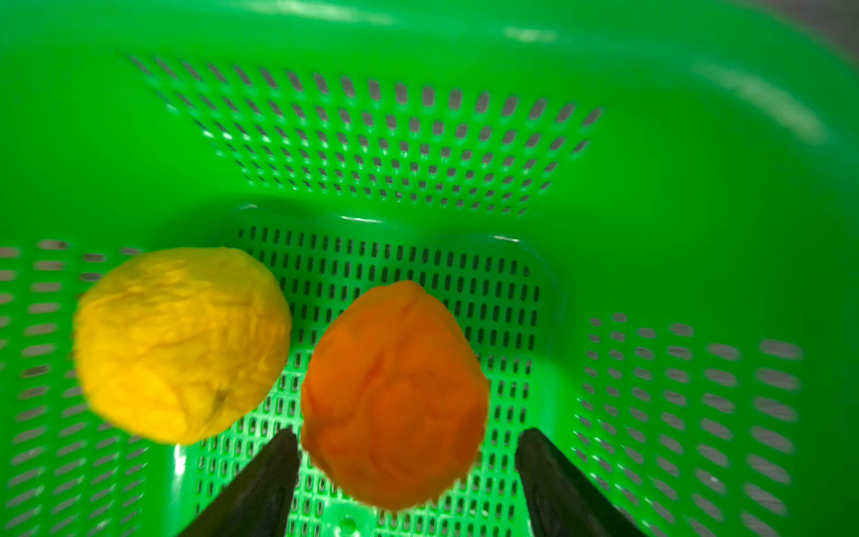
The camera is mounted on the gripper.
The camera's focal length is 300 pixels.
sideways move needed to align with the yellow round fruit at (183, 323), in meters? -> 0.082 to the left
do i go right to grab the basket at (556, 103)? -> yes
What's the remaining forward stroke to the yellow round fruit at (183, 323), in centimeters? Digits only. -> 2.3
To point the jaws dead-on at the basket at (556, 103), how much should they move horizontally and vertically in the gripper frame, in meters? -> 0.036 to the right; 0.089 up
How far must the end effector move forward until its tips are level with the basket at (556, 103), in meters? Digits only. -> 0.027
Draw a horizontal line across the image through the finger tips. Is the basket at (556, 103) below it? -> no
